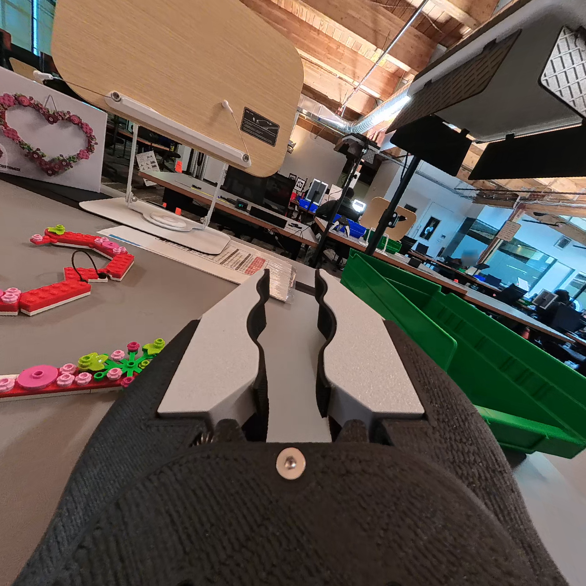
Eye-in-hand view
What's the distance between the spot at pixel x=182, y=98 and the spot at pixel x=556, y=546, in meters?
~0.659 m
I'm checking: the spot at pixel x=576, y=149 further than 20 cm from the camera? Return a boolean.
True
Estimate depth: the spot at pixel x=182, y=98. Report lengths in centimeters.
38.8 cm or so.
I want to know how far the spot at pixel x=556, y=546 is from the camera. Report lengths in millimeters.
It's roughly 190 mm from the lens.
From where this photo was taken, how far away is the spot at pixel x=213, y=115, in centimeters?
It's roughly 41.2 cm from the lens.
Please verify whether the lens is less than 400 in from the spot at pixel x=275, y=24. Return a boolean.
True
